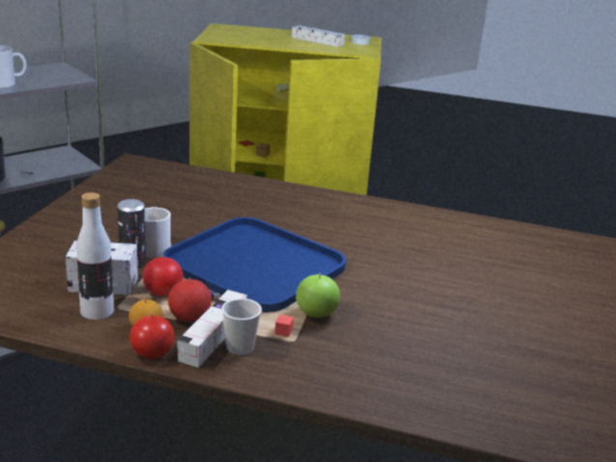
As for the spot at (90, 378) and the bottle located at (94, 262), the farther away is the spot at (90, 378).
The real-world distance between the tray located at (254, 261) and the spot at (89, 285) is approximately 0.4 m.
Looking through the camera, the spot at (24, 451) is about 2.2 m away.
